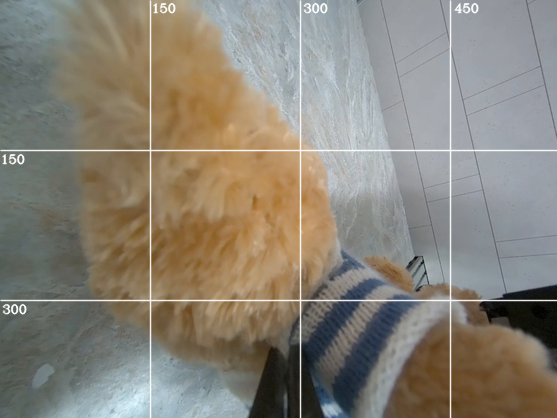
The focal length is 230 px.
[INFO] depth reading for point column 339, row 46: 50.2cm
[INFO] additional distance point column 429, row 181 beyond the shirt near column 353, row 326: 56.2cm
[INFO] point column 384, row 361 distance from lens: 6.6cm
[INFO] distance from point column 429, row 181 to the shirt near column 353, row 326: 69.4cm
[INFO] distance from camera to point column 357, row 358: 7.1cm
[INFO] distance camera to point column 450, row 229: 61.6cm
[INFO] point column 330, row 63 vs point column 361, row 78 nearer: point column 330, row 63
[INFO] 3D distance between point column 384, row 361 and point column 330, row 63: 48.7cm
